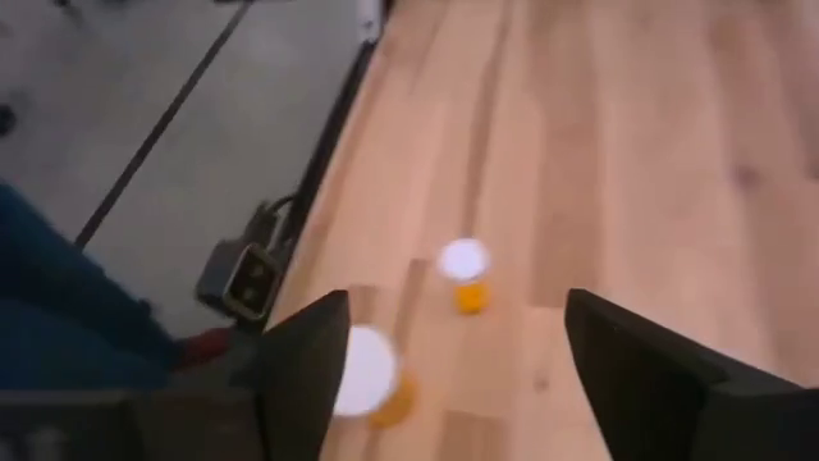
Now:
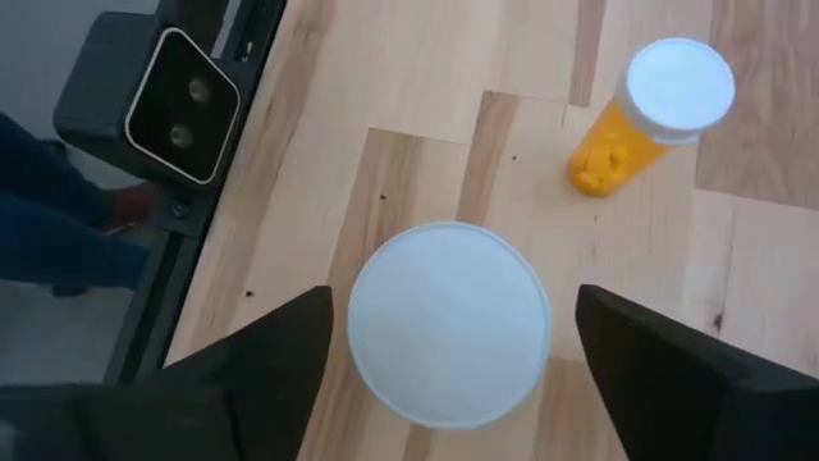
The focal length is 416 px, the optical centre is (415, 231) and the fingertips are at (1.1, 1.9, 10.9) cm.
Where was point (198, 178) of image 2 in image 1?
[257, 315]
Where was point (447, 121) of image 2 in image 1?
[390, 277]
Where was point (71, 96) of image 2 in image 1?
[204, 278]
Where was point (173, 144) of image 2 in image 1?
[245, 297]
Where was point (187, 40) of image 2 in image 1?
[257, 246]
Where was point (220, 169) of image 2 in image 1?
[267, 309]
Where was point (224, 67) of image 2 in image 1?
[274, 253]
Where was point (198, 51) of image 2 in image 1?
[262, 250]
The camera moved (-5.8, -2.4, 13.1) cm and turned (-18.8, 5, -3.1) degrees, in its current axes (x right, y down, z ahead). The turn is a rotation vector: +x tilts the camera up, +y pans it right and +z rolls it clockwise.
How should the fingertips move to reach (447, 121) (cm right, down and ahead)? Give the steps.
Same point in image 1: (390, 277)
Lens distortion: small
Without the rotation = (390, 277) rotated by (18.8, -5, 3.1) degrees = (353, 136)
Shift in x = 353 - 447 = -94 px
Pixels from centre = 353 - 415 = -62 px
Depth = (focal length * move right - pixels from centre * move ahead) / shift = (416 * (-5.8) - (-62) * 13.1) / (-94) = (-2412.8 - (-812.2)) / (-94) = -1600.6 / (-94) = 17.0 cm
Right of the camera = (x - centre x) * depth / focal length = (447 - 415) * 17.0 / 416 = 1.3 cm
Down from the camera = (y - centre y) * depth / focal length = (121 - 231) * 17.0 / 416 = -4.5 cm
From the fingertips = (right, down, depth) - fingertips = (1.3, -4.5, 17.0) - (1.1, 1.9, 10.9) = (0.2, -6.4, 6.1) cm
Would closing now pinch that exact spot? no
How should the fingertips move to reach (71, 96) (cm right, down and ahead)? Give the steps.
Same point in image 1: (204, 278)
Lens distortion: small
Without the rotation = (204, 278) rotated by (18.8, -5, 3.1) degrees = (152, 125)
Shift in x = 152 - 71 = 81 px
Pixels from centre = 152 - 415 = -263 px
Depth = (focal length * move right - pixels from centre * move ahead) / shift = (416 * (-5.8) - (-263) * 13.1) / 81 = (-2412.8 - (-3445.3)) / 81 = 1032.5 / 81 = 12.7 cm
Right of the camera ~ -10.7 cm
Down from the camera ~ -4.2 cm
From the fingertips = (right, down, depth) - fingertips = (-10.7, -4.2, 12.7) - (1.1, 1.9, 10.9) = (-11.8, -6.1, 1.8) cm
Would closing now pinch that exact spot? no
